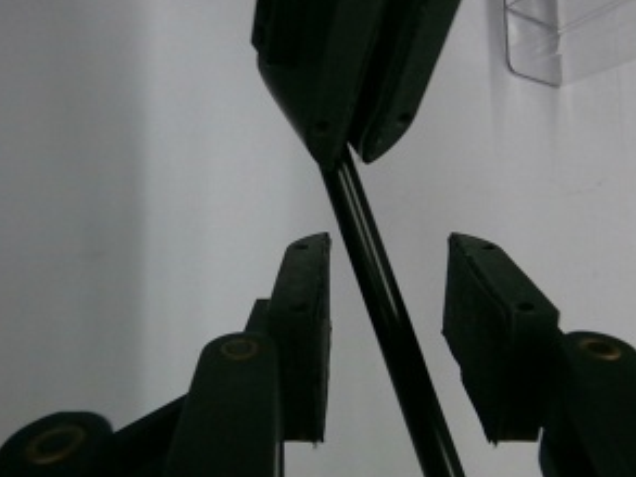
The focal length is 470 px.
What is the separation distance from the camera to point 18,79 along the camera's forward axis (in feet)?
0.560

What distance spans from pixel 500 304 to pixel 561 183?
0.282 meters

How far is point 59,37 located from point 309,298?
0.158 m

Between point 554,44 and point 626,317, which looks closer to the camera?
point 554,44

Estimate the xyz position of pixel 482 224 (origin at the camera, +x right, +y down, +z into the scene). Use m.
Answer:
(0.099, -0.008, 0.275)

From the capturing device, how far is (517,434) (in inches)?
3.00

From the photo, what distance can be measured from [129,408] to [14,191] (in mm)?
87

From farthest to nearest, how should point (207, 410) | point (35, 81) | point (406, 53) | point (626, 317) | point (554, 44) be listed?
1. point (626, 317)
2. point (554, 44)
3. point (35, 81)
4. point (406, 53)
5. point (207, 410)

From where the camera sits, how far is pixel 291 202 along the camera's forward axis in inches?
8.53

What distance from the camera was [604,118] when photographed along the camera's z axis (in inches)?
13.72

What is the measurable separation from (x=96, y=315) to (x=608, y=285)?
33.5 centimetres

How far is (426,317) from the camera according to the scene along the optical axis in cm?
24.8

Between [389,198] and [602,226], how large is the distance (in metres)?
0.196

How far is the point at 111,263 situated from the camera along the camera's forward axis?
0.179 metres

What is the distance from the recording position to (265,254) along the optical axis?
0.208m

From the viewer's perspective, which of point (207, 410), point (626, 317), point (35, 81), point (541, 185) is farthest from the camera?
point (626, 317)

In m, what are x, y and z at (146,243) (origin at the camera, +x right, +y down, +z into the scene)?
(-0.066, 0.002, 0.186)

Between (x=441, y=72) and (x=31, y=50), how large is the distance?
20.0 centimetres

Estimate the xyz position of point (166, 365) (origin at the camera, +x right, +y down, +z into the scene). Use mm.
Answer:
(-58, 49, 185)

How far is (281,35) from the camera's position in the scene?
82 millimetres

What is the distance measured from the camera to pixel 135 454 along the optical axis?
6.3cm

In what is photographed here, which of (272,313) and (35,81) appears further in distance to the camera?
(35,81)

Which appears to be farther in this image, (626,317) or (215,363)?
(626,317)
